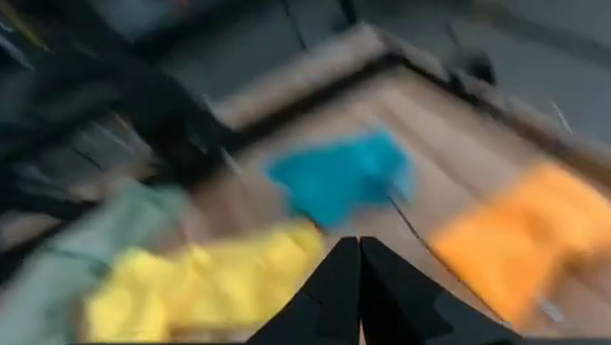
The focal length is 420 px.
dist the surface at (397, 34) to the surface at (442, 24)?
Answer: roughly 27.4 cm
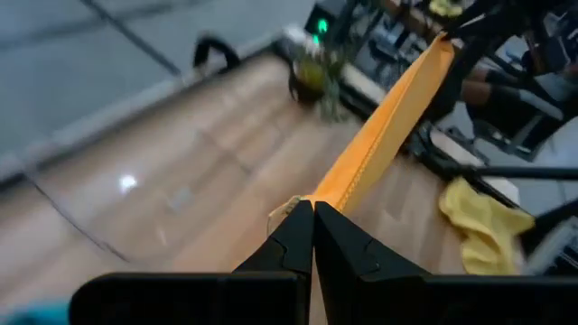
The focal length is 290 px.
dist the surface at (120, 277) to the surface at (246, 127)?
Answer: roughly 51.1 cm
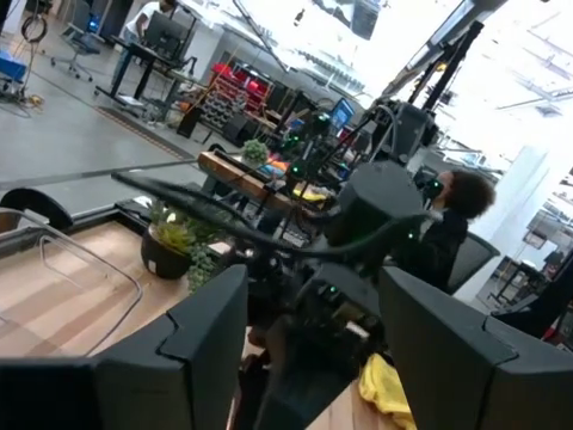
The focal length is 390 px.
dist the surface at (10, 86) to the surface at (566, 213)?
Answer: roughly 622.7 cm
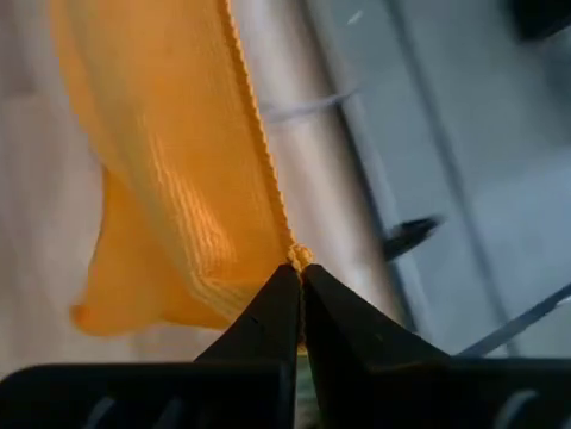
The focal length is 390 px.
dist the surface at (287, 193) to the surface at (69, 134)?
Answer: roughly 23.6 cm
